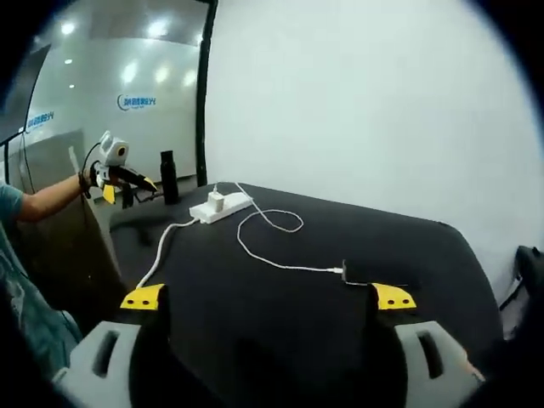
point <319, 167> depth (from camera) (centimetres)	70
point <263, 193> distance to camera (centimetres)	79
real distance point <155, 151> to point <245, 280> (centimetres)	95
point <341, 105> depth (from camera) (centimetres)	57
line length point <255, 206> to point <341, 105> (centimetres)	50
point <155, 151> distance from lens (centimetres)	84
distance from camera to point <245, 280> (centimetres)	28
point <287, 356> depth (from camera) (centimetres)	15
